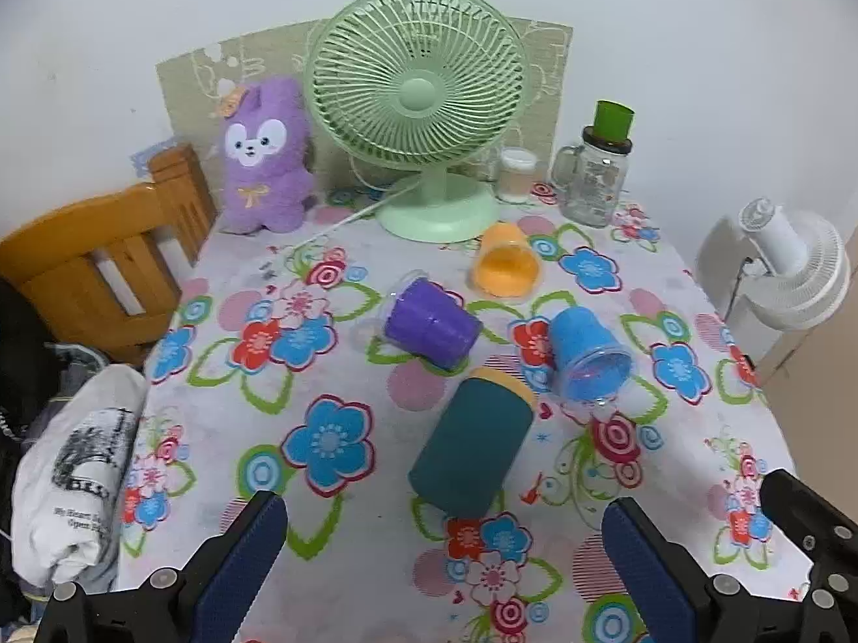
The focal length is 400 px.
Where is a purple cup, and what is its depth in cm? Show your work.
Position in the image: (425, 323)
Edges: (406, 350), (451, 298)
Apparent span = √((451 - 406)² + (350 - 298)²) = 69 px
Actual span ≈ 6.3 cm
Distance from the camera = focal length · actual span / apparent span = 400 · 6.3 / 69 = 36.5 cm
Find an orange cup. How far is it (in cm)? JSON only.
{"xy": [508, 267], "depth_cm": 44.8}
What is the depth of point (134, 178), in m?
0.458
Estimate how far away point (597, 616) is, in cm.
25.9
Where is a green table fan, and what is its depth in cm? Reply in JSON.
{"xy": [417, 73], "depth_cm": 28.3}
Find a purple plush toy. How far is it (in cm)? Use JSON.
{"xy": [269, 182], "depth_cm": 45.4}
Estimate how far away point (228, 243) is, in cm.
50.8
